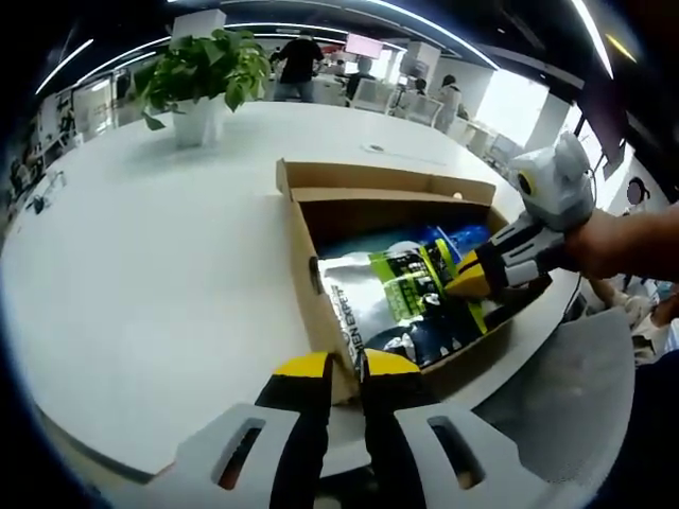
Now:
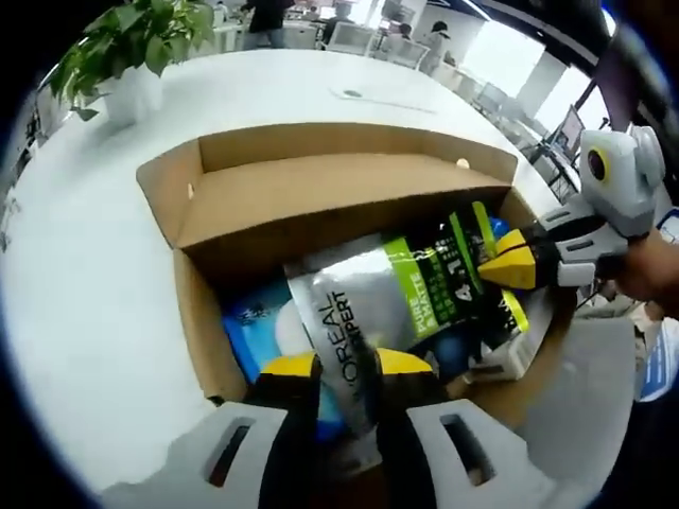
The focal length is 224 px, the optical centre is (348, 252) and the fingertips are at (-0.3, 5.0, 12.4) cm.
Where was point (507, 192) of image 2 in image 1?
[488, 210]
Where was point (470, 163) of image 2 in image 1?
[463, 195]
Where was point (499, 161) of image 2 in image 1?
[483, 191]
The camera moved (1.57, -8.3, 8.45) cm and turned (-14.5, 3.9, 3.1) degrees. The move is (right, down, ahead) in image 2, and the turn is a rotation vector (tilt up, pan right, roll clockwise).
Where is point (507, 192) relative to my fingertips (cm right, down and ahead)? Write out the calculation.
In image 1: (488, 210)
Lens distortion: large, but it has little effect on this depth
Without the rotation = (488, 210) rotated by (14.5, -3.9, -3.1) degrees = (475, 142)
Parallax in y = 142 - 192 = -50 px
Pixels from centre = 142 - 252 = -110 px
Depth = (focal length × move down - pixels from centre × move ahead) / parallax = (224 × (-8.3) - (-110) × 8.45) / (-50) = (-1859.2 - (-929.5)) / (-50) = -929.7 / (-50) = 18.6 cm
Right of the camera ≈ 16.8 cm
Down from the camera ≈ -6.3 cm
From the fingertips = (right, down, depth) - fingertips = (16.8, -6.3, 18.6) - (-0.3, 5.0, 12.4) = (17.1, -11.3, 6.2) cm
Between the fingers? no
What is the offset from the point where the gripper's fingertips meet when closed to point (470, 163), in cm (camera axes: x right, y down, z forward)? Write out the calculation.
In image 1: (463, 195)
Lens distortion: too large to triangulate
Depth ≈ 23.7 cm
Right of the camera ≈ 15.5 cm
Down from the camera ≈ -11.2 cm
From the fingertips = (right, down, depth) - fingertips = (15.5, -11.2, 23.7) - (-0.3, 5.0, 12.4) = (15.8, -16.2, 11.3) cm
Between the fingers? no
